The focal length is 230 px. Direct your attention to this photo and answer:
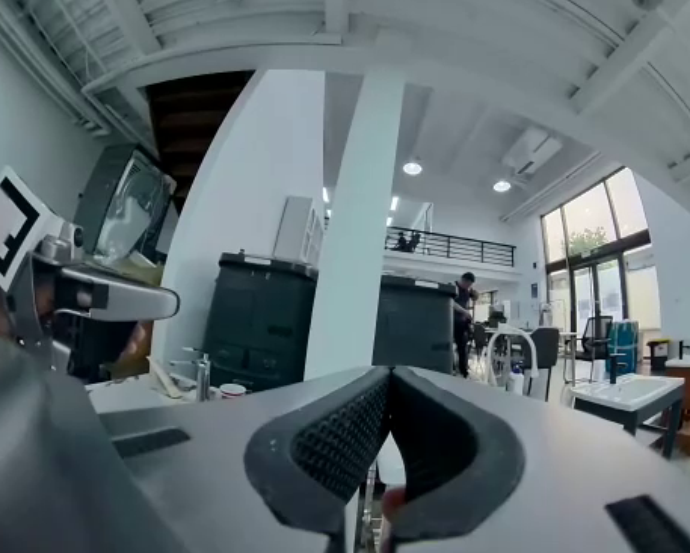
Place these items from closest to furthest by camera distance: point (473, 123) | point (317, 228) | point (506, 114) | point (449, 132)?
point (317, 228), point (506, 114), point (473, 123), point (449, 132)

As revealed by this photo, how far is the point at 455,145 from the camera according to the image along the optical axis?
485.6 cm

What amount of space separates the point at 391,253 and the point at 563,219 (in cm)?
502.1

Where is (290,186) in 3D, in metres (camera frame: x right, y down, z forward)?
(-0.627, -0.983, 2.442)

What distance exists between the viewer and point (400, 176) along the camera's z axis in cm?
632.1

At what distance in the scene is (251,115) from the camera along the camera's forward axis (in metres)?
1.35

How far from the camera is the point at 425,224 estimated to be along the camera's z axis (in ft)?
21.76

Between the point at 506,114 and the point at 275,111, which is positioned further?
the point at 506,114

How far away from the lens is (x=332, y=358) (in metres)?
0.74

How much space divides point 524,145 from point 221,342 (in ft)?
21.28

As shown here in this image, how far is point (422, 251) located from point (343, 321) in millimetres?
6255

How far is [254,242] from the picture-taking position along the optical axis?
6.015 feet

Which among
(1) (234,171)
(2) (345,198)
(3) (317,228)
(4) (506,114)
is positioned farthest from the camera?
(4) (506,114)

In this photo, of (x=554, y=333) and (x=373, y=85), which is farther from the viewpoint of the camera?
(x=554, y=333)

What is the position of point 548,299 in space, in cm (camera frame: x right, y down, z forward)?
(547.4, 76.5, 469.0)

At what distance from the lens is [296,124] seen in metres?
2.18

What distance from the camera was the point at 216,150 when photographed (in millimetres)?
1181

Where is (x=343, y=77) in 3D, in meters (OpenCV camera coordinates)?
(-0.163, -3.178, 2.947)

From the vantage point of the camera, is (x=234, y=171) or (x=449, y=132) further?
(x=449, y=132)

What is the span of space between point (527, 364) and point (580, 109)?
91.77 inches

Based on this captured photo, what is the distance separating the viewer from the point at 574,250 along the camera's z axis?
3.91 meters

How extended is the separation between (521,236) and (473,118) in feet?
13.34

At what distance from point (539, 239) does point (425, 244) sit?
11.636 ft
